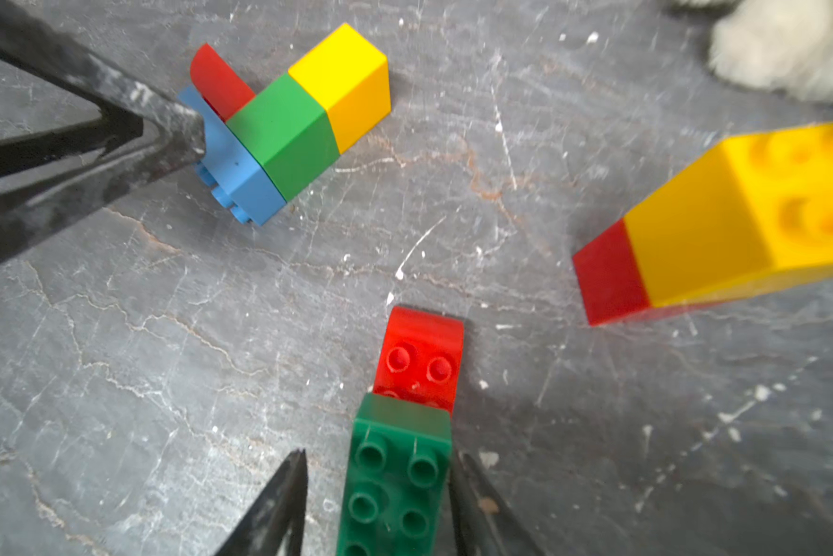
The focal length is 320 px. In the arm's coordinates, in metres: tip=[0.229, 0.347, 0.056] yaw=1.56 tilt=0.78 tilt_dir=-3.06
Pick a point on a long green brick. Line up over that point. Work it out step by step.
Long green brick: at (395, 492)
Going straight down, the gripper lands at: (384, 466)
Gap right in the picture ≈ 0.004 m
Gap up in the picture ≈ -0.007 m
Picture right, in the arm's axes = (cos(yaw), sin(yaw)) = (cos(1.56), sin(1.56)) = (0.011, 1.000)
Picture up, in the arm's axes = (-sin(yaw), cos(yaw)) = (-1.000, 0.011)
Move = gap right × picture right + gap up × picture up = 0.004 × (0.011, 1.000) + (-0.007) × (-1.000, 0.011) = (0.007, 0.004) m
Goal = tip + move = (0.229, 0.347) + (0.007, 0.004) = (0.236, 0.351) m
Distance to move = √(0.007² + 0.004²) = 0.008 m
Lined up already (within 0.02 m)? 0.008 < 0.02, so yes
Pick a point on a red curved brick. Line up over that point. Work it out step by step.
Red curved brick: at (420, 354)
Going straight down, the gripper lands at: (384, 466)
Gap right in the picture ≈ 0.012 m
Gap up in the picture ≈ 0.033 m
Picture right, in the arm's axes = (cos(yaw), sin(yaw)) = (cos(1.56), sin(1.56)) = (0.011, 1.000)
Picture up, in the arm's axes = (-sin(yaw), cos(yaw)) = (-1.000, 0.011)
Move = gap right × picture right + gap up × picture up = 0.012 × (0.011, 1.000) + 0.033 × (-1.000, 0.011) = (-0.033, 0.012) m
Goal = tip + move = (0.229, 0.347) + (-0.033, 0.012) = (0.196, 0.359) m
Distance to move = √((-0.033)² + 0.012²) = 0.035 m
Lined up already (within 0.02 m)? 0.035 ≥ 0.02, so no
